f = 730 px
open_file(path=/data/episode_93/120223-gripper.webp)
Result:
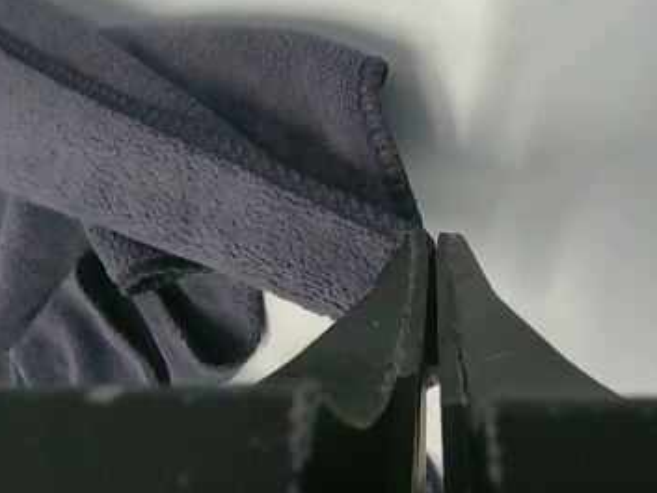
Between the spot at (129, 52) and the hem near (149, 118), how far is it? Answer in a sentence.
The distance is about 33 mm.

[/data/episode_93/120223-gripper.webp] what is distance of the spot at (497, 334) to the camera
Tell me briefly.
Roughly 98 mm.

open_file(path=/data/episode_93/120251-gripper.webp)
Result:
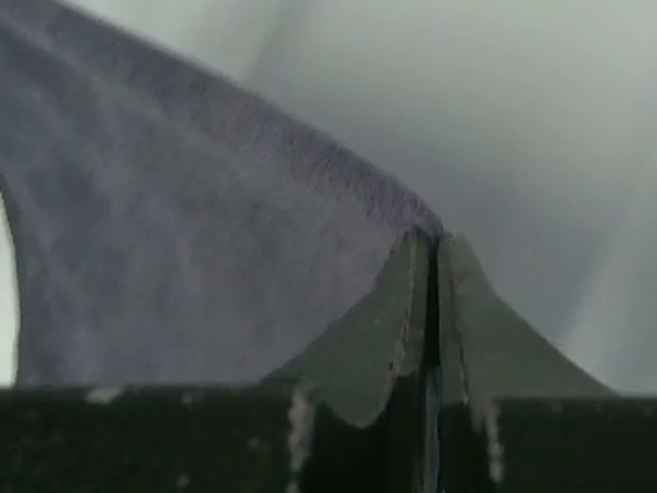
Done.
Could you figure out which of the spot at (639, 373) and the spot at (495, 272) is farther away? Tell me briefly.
The spot at (495, 272).

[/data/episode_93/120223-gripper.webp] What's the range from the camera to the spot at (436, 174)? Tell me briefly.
Maybe 184 mm.

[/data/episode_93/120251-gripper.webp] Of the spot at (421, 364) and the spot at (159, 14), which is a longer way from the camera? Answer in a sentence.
The spot at (159, 14) is deeper.

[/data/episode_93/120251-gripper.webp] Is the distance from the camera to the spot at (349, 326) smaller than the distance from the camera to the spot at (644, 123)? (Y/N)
Y.

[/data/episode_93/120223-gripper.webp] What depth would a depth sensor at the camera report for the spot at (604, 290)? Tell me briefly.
Close to 163 mm.

